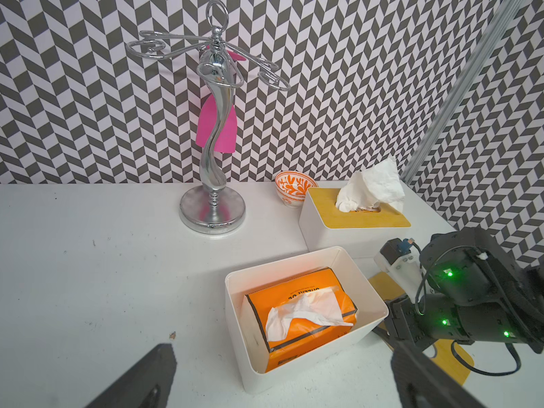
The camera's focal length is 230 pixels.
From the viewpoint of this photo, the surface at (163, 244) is 0.443 m away.
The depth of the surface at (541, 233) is 0.576 m.
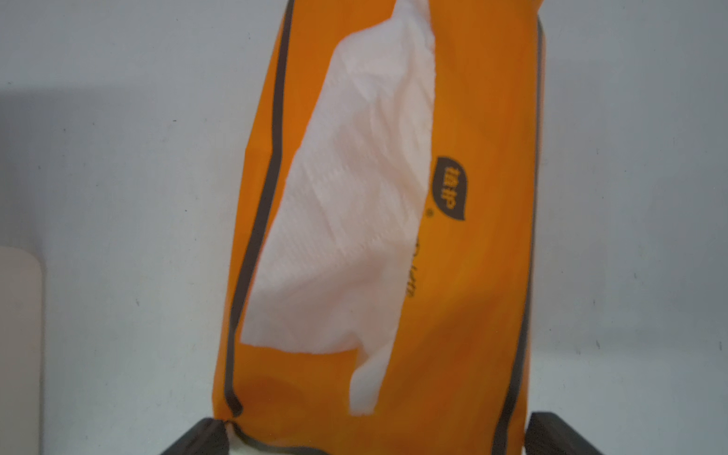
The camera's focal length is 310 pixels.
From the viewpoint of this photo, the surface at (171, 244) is 0.164 m away.
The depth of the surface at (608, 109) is 0.184 m.
